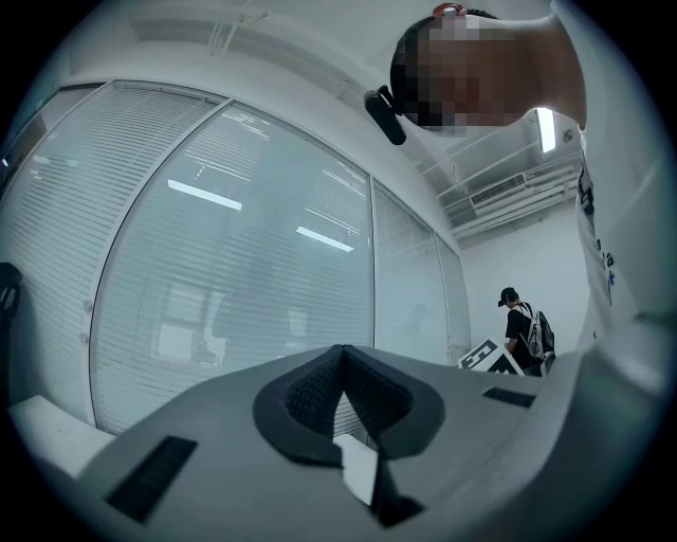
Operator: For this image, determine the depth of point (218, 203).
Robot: 455 millimetres
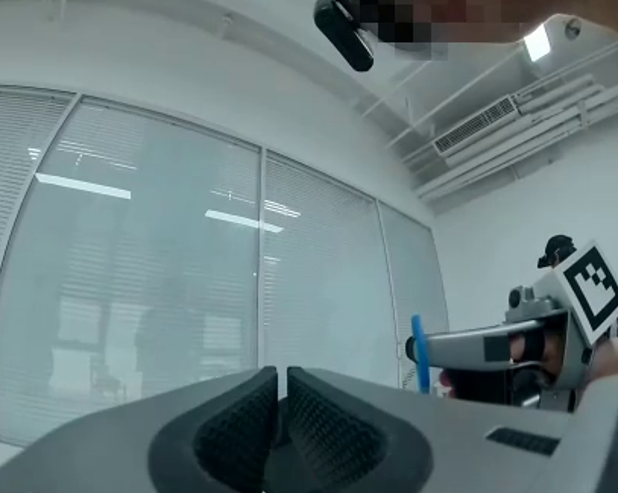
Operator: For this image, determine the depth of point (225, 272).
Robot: 915 millimetres
